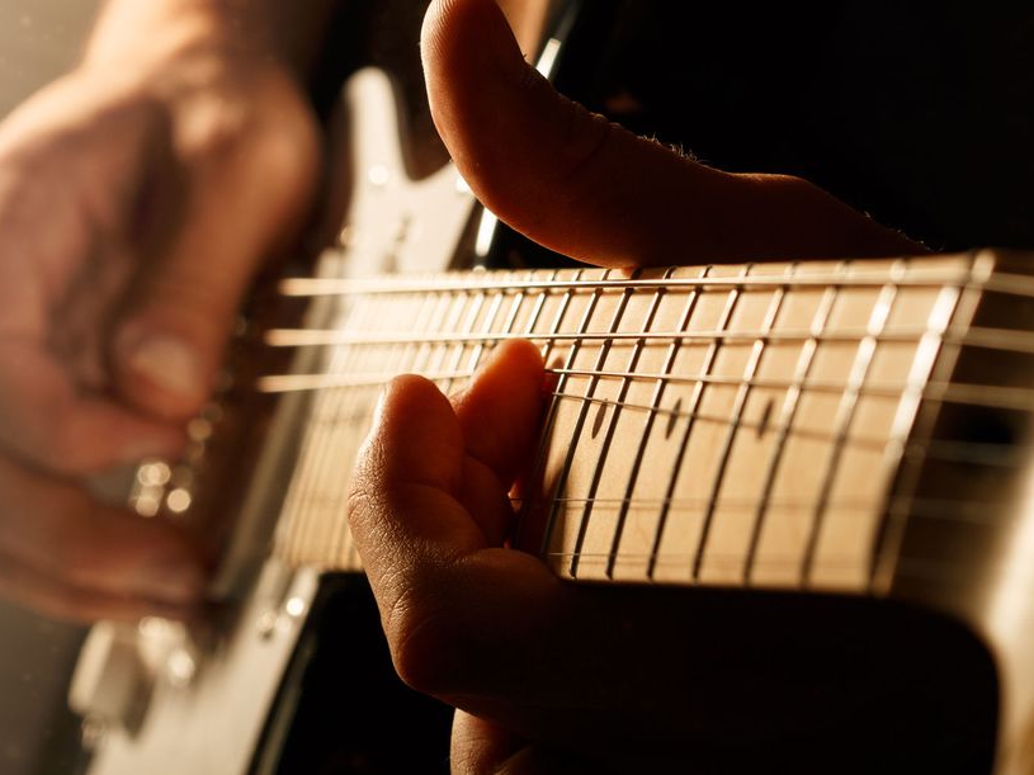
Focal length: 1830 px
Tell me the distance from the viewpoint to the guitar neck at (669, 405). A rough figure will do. 29 centimetres.
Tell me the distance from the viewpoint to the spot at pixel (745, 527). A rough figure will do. 27 centimetres.
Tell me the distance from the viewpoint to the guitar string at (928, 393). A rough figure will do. 25 centimetres.
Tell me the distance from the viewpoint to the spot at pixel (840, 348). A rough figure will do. 27 centimetres.
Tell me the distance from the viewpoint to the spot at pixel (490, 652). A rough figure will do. 32 centimetres.
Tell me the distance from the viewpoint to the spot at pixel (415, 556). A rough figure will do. 33 centimetres.
